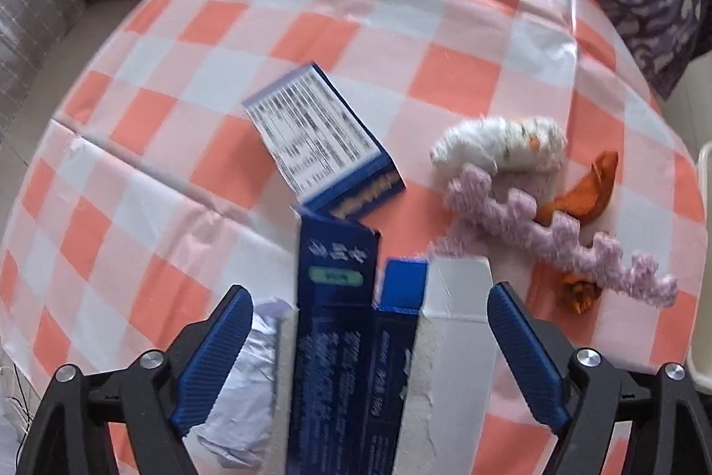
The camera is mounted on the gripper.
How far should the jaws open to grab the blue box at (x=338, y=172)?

6 cm

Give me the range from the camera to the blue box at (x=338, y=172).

19 cm

